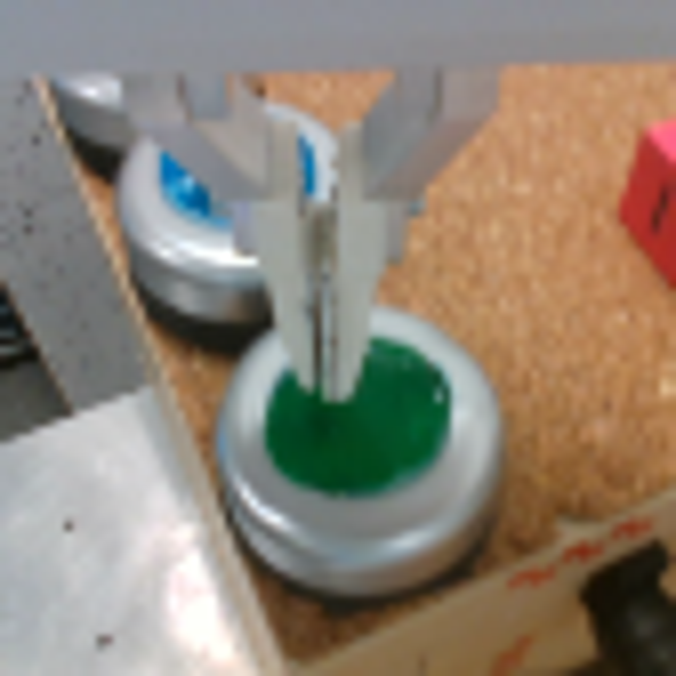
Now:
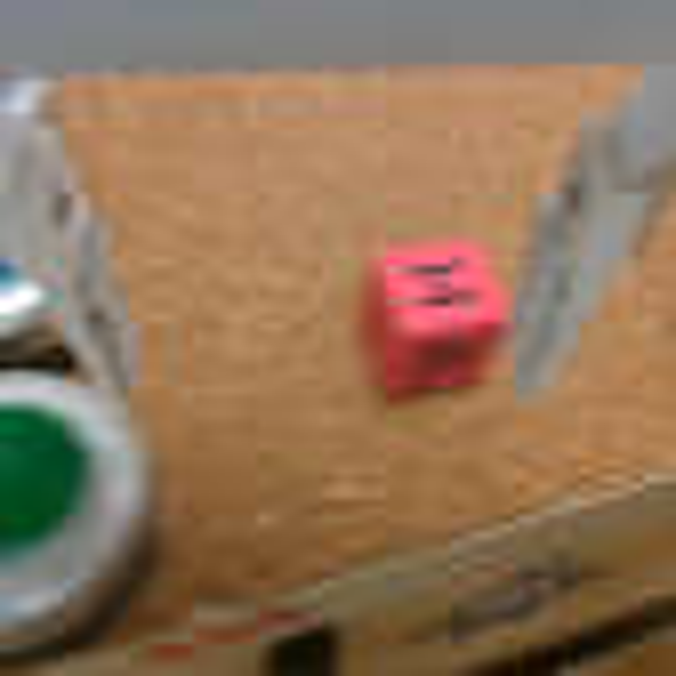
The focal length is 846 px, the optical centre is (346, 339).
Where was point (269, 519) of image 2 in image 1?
[600, 428]
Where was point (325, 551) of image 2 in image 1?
[671, 451]
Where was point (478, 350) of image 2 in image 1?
out of view
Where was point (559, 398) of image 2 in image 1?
out of view
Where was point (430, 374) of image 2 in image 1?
out of view
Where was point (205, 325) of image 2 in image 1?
[463, 249]
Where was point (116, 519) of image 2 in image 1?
[488, 439]
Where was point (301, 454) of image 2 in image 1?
[609, 359]
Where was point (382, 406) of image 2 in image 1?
[675, 297]
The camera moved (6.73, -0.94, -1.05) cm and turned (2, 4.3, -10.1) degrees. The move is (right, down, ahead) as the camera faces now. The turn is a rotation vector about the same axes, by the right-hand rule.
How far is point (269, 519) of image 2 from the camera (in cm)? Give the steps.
In image 1: (600, 428)
Lens distortion: small
With the camera's turn undone = (600, 428) rotated by (-2, -4.3, 10.1) degrees = (512, 493)
Shift in x = 512 - 269 = 243 px
Pixels from centre = 512 - 346 = 166 px
Depth = (focal length * move right - pixels from centre * move ahead) / shift = (846 * 6.73 - 166 * (-1.05)) / 243 = (5693.58 - (-174.3)) / 243 = 5867.88 / 243 = 24.1 cm
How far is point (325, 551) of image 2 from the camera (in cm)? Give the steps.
In image 1: (671, 451)
Lens distortion: small
With the camera's turn undone = (671, 451) rotated by (-2, -4.3, 10.1) degrees = (576, 527)
Shift in x = 576 - 325 = 251 px
Pixels from centre = 576 - 346 = 230 px
Depth = (focal length * move right - pixels from centre * move ahead) / shift = (846 * 6.73 - 230 * (-1.05)) / 251 = (5693.58 - (-241.5)) / 251 = 5935.08 / 251 = 23.6 cm
